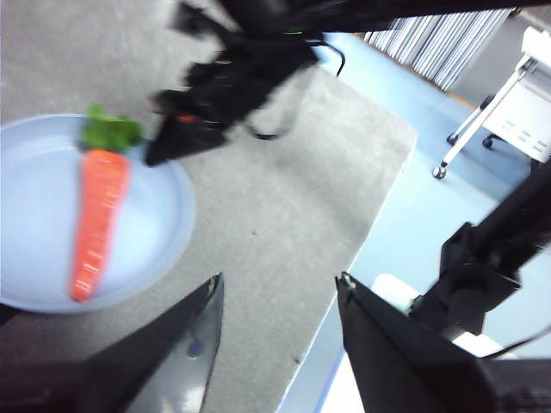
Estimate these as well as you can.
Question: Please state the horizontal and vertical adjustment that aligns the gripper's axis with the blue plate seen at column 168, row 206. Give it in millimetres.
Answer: 130 millimeters to the left; 84 millimeters down

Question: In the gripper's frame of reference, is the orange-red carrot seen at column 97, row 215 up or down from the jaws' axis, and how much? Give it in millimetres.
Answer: 74 millimeters down

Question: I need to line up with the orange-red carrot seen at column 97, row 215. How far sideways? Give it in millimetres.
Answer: 185 millimeters to the left

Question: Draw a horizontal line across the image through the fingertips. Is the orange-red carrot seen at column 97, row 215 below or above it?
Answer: Above

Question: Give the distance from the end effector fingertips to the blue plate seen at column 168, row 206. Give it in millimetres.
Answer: Around 342 millimeters

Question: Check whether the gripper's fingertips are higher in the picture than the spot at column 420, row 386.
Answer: Yes

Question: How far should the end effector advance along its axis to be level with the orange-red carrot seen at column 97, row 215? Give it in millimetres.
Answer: Around 252 millimeters

